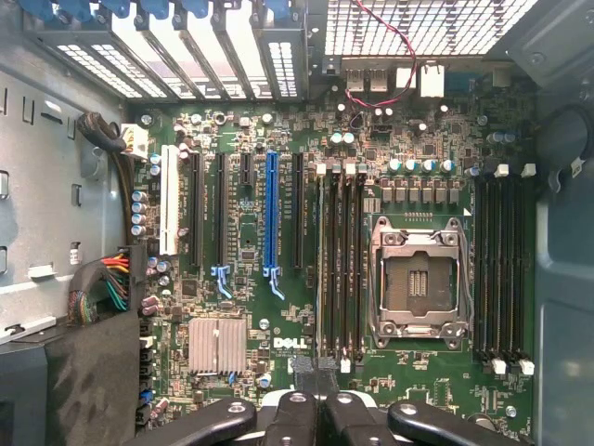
Operator: Distance of the point at x=318, y=174 relative to the point at x=183, y=147? Measure in millimeters. A rough figure will do. Format: JSON
Robot: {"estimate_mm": 109}
Operator: what depth is the point at x=183, y=147 at
Measure in millimeters. A rough figure will do. Format: JSON
Robot: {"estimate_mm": 288}
Operator: How far into the scene is the point at x=457, y=340, counting from the camera? Measure in millimeters. A rough figure will do. Format: JSON
Robot: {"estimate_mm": 286}
Operator: Checking: how far is the point at x=479, y=327 from my camera right now? Measure in millimeters. A rough figure will do. Format: JSON
Robot: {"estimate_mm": 282}
